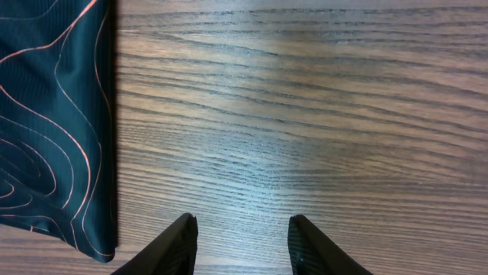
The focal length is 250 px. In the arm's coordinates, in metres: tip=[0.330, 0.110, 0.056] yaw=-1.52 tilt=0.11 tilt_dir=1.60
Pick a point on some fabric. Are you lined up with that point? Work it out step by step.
Fabric: at (56, 95)
Where the gripper would land: (253, 150)
Offset right in the picture ≈ -0.117 m
Offset up in the picture ≈ 0.034 m
Picture right, in the arm's axes = (cos(yaw), sin(yaw)) = (cos(-1.52), sin(-1.52)) = (0.051, -0.999)
Picture up, in the arm's axes = (-sin(yaw), cos(yaw)) = (0.999, 0.051)
Move = offset right × picture right + offset up × picture up = -0.117 × (0.051, -0.999) + 0.034 × (0.999, 0.051) = (0.028, 0.119) m
Target = tip + move = (0.330, 0.110) + (0.028, 0.119) = (0.358, 0.229) m
Distance to move = √(0.028² + 0.119²) = 0.122 m
Lined up (within 0.02 m)? 0.122 ≥ 0.02, so no
